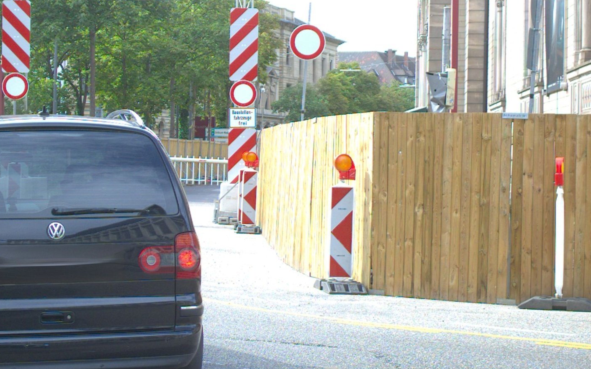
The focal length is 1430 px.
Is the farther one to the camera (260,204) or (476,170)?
(260,204)

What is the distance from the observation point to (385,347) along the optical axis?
11.4m

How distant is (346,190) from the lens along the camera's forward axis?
1602 centimetres

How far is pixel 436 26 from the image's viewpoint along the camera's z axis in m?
58.6

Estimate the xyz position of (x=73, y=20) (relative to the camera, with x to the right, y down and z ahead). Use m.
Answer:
(-7.33, -5.37, 47.00)

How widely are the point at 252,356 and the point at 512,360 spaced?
1952mm

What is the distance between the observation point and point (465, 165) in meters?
15.3

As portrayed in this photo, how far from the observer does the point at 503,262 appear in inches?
594

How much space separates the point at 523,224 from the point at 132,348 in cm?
831

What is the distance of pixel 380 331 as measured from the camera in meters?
12.4

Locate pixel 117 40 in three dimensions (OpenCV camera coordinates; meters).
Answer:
(-6.89, -5.54, 55.44)

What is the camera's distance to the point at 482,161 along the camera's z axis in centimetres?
1525

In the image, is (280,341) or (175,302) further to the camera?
(280,341)

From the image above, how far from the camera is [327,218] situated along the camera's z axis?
18.0 m

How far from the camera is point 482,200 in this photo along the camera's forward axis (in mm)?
15243

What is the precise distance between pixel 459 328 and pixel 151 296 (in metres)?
5.94

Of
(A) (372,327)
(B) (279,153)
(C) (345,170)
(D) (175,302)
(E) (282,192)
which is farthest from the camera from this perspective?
(B) (279,153)

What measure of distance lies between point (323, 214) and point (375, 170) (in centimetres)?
220

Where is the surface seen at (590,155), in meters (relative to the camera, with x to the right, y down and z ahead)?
(3.05, -0.29, 14.90)

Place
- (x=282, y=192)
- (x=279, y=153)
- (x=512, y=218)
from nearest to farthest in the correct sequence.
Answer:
(x=512, y=218) < (x=282, y=192) < (x=279, y=153)

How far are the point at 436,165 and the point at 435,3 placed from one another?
43558mm

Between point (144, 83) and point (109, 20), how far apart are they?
8.48 meters
